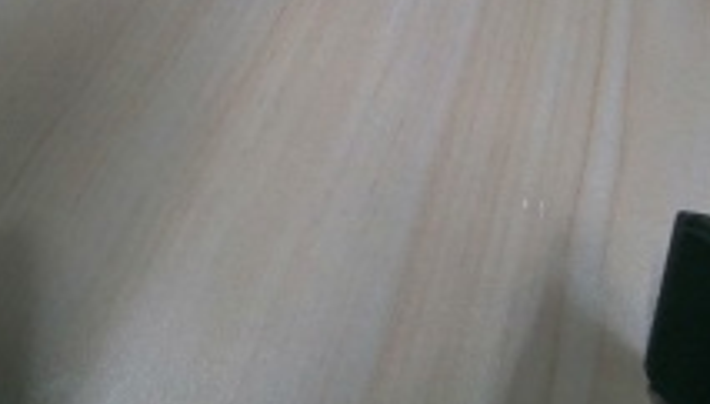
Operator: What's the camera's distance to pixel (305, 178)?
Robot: Roughly 11.2 cm.
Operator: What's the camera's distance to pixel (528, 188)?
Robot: Roughly 11.8 cm.
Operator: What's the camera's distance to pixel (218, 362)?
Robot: Roughly 9.7 cm.
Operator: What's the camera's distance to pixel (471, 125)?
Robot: Roughly 12.1 cm.
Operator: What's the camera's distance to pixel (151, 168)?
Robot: Roughly 10.9 cm.
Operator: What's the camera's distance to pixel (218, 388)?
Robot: Roughly 9.6 cm.
